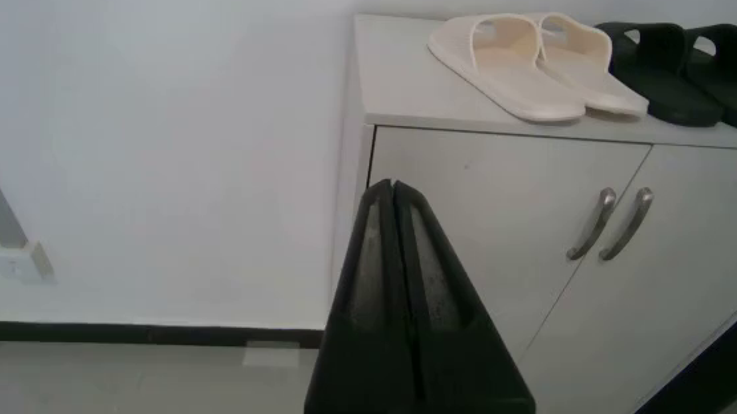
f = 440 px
Could you estimate how far the spot at column 697, row 181 is from the camera?
A) 202.0 centimeters
B) 95.7 centimeters
C) 45.3 centimeters
D) 426.5 centimeters
C
What's the z-distance of the spot at column 32, row 324 from the camera?
A) 93.0 centimeters
B) 13.0 centimeters
C) 25.0 centimeters
D) 48.3 centimeters
A
Give me the range from the camera to the spot at column 429, row 189.
A) 73.3 centimeters
B) 41.6 centimeters
C) 129.1 centimeters
B
